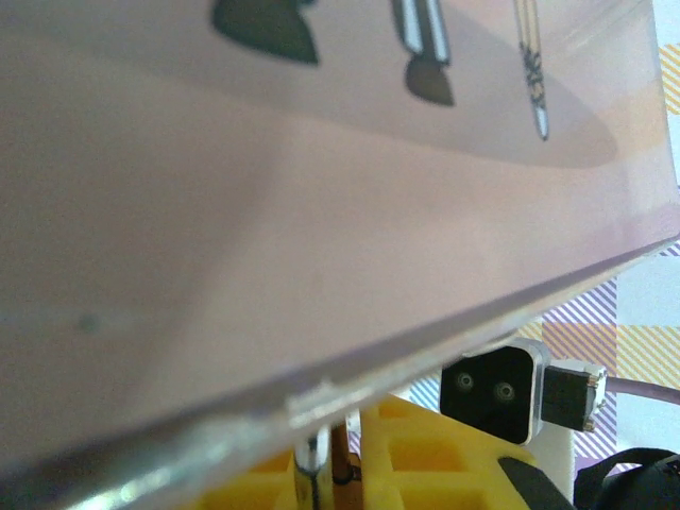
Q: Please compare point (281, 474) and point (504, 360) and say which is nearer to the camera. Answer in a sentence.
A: Point (281, 474) is the nearer one.
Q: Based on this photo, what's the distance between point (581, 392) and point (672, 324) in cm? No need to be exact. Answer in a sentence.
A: It comes to 47 cm.
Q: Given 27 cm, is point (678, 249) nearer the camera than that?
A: no
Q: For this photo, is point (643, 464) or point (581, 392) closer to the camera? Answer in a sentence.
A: Point (581, 392) sits closer.
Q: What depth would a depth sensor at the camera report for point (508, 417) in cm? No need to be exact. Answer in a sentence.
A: I'd estimate 18 cm.
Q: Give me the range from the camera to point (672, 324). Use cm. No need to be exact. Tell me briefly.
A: 51 cm.
